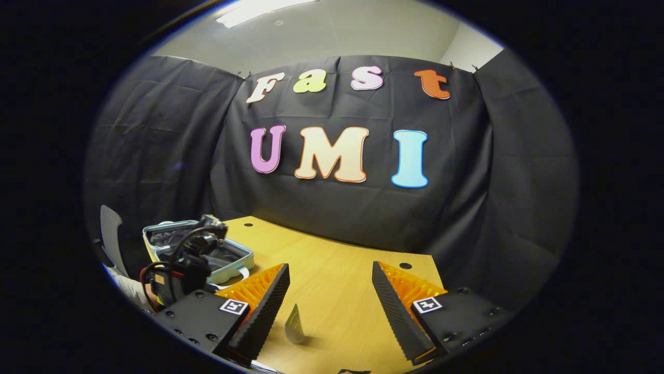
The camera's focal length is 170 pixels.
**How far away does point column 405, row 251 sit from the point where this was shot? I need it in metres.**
0.734 m

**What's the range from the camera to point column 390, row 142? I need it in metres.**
0.723 m

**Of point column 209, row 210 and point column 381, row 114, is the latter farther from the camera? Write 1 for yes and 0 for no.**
0

